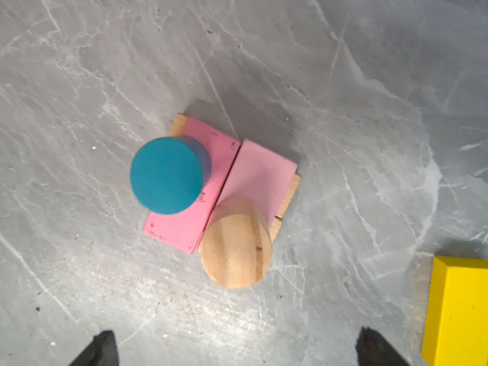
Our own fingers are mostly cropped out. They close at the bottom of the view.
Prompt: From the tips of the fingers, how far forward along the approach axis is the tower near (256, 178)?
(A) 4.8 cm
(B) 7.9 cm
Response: (B) 7.9 cm

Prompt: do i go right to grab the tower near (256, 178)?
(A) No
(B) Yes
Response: (B) Yes

